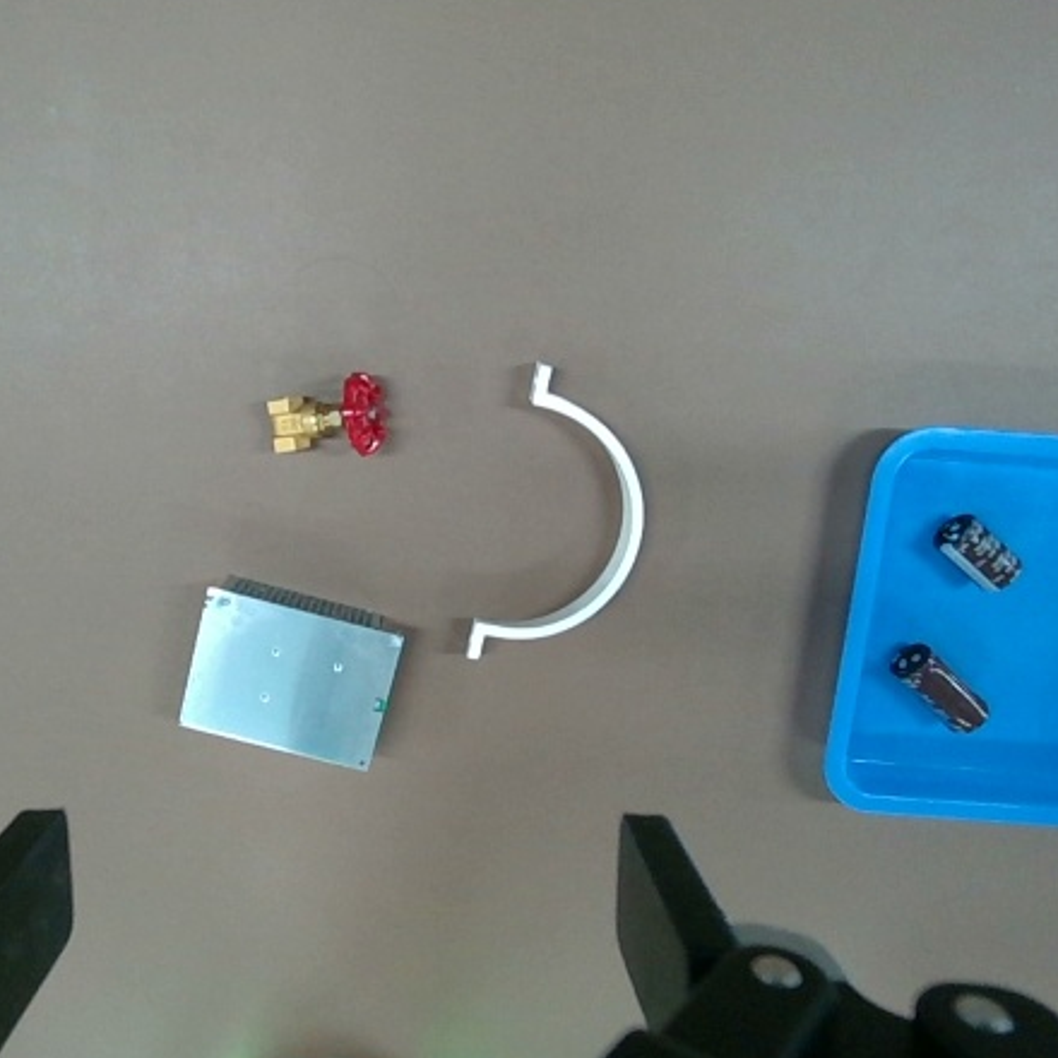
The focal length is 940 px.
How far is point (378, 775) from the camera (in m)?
0.658
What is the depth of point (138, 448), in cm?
61.9
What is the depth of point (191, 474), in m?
0.622
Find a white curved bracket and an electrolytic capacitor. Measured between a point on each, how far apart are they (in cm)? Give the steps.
White curved bracket: at (631, 501), depth: about 59.6 cm
Electrolytic capacitor: at (919, 669), depth: about 61.0 cm
Offset in the image plane: about 22.4 cm
Depth offset = 61.0 - 59.6 = 1.4 cm
Straight-line distance = sqrt(offset in the image plane^2 + depth offset^2) = sqrt(22.4^2 + 1.4^2) = 22.4 cm
